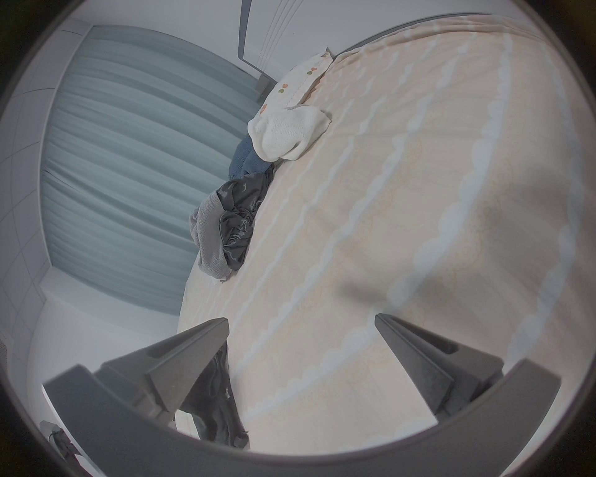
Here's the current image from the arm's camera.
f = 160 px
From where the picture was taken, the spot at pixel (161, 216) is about 1341 millimetres away.
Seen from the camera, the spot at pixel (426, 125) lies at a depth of 106 millimetres.
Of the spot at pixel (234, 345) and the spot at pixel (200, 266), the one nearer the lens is the spot at pixel (234, 345).
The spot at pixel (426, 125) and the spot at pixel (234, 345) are 403 millimetres apart.
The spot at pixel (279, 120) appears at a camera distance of 254 millimetres.
